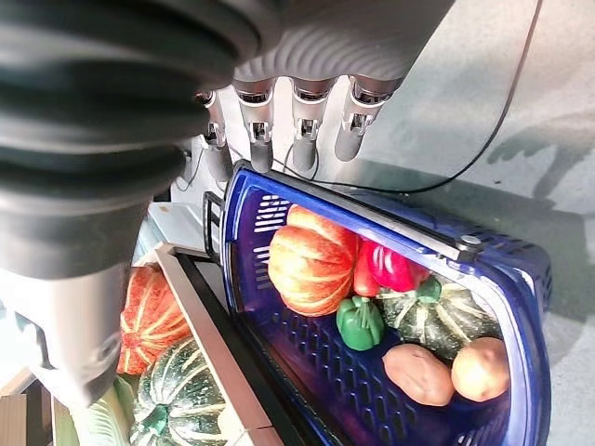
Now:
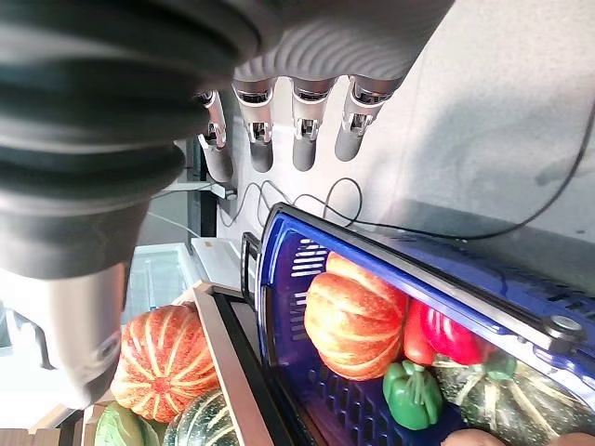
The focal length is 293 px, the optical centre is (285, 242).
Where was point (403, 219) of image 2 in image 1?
[355, 177]
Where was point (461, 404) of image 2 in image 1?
[398, 326]
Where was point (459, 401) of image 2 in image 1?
[397, 324]
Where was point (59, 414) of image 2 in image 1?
[25, 379]
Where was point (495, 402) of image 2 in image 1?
[425, 321]
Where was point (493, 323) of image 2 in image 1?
[419, 246]
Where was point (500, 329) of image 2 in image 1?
[424, 249]
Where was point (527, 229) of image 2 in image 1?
[457, 181]
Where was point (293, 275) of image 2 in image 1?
[256, 231]
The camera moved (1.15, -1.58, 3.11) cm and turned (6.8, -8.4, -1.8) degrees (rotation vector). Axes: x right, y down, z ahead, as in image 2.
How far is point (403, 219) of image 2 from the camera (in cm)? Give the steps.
In image 1: (355, 177)
Lens distortion: small
Without the rotation = (355, 177) rotated by (-6.8, 8.4, 1.8) degrees = (402, 214)
Parallax in y = 214 - 219 = -5 px, too small to triangulate
Depth by eye ≈ 66.1 cm
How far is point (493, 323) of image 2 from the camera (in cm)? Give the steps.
In image 1: (419, 246)
Lens distortion: small
Without the rotation = (419, 246) rotated by (-6.8, 8.4, 1.8) degrees = (476, 288)
Parallax in y = 288 - 323 = -35 px
Pixels from centre = 288 - 242 = 46 px
Depth = (focal length · move down - pixels from centre · move ahead) / parallax = (293 · (-1.58) - 46 · 3.11) / (-35) = (-462.94 - 143.06) / (-35) = -606 / (-35) = 17.3 cm
